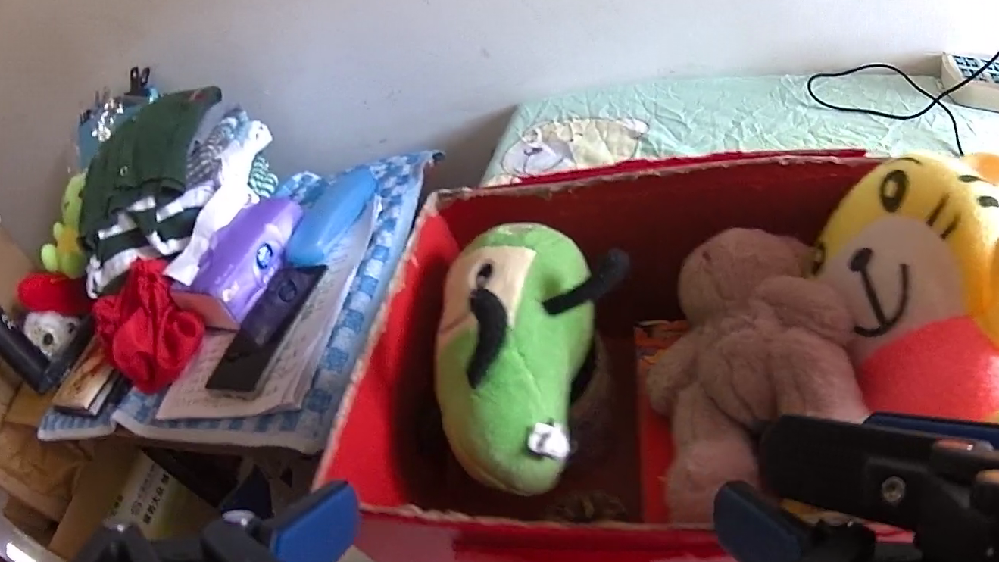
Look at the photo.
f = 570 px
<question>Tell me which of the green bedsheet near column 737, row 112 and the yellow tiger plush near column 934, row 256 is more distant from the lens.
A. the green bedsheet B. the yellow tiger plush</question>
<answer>A</answer>
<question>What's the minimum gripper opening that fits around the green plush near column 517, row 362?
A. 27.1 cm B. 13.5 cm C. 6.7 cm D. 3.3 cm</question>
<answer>C</answer>
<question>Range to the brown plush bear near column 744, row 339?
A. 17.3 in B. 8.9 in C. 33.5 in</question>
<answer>B</answer>
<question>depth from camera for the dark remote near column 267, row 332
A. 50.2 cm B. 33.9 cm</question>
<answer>A</answer>
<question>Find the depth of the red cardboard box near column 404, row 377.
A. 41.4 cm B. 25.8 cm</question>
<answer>B</answer>
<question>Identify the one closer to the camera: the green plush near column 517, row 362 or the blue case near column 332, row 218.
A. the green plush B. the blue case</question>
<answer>A</answer>
